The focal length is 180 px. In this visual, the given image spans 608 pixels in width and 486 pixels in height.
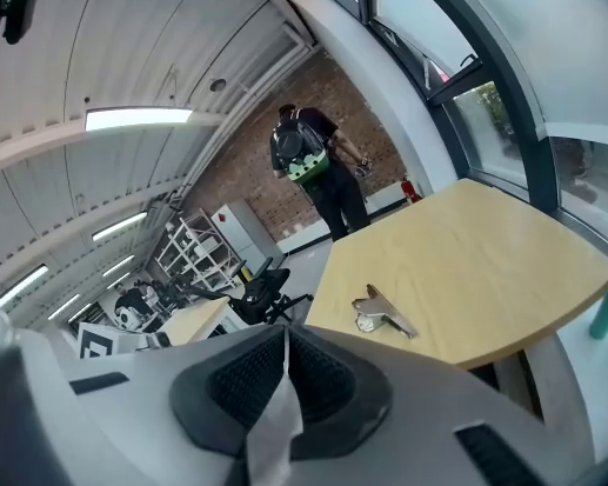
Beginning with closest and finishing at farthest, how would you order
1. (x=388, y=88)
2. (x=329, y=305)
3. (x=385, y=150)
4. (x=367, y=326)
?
(x=367, y=326)
(x=329, y=305)
(x=388, y=88)
(x=385, y=150)

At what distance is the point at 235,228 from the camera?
121.06 inches

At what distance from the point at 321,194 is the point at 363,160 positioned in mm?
496

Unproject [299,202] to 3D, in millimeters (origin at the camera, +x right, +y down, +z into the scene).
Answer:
(-80, -720, 3135)

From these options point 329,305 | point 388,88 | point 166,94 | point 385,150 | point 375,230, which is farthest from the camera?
point 385,150

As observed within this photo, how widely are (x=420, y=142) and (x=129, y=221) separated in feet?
16.051

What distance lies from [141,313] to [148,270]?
3270 millimetres

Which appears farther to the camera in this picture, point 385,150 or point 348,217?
point 385,150

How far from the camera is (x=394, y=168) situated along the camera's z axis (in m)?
2.408

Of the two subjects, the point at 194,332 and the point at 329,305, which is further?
the point at 194,332

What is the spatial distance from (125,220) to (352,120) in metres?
4.598

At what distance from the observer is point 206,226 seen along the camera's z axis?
3.955 metres

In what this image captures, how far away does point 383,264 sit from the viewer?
1.596ft

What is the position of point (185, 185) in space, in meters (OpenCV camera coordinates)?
(-2.569, -1.249, 3.240)

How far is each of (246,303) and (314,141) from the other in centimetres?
138.9

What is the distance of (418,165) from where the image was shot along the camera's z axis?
151.6 centimetres

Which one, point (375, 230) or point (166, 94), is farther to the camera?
point (166, 94)

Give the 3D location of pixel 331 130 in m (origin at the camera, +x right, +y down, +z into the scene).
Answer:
(0.225, -0.877, 1.236)

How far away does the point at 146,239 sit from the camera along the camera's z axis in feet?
14.281

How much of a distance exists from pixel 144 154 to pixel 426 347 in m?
3.637

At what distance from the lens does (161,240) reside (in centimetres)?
446.8

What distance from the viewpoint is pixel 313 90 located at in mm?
2185

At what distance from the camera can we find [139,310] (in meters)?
2.527
